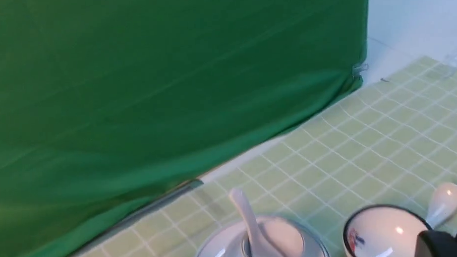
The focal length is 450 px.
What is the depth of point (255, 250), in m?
0.497
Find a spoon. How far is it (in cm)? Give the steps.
Pixel: (448, 195)
Opposite edges: (431, 198), (454, 212)
Size in pixels = √((454 - 431)² + (212 - 198)²) = 27 px
Actual size ≈ 3.8 cm
Depth = focal length · actual size / size in pixels = 450 · 3.8 / 27 = 63.3 cm
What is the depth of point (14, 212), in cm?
54.5
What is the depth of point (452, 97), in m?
0.833
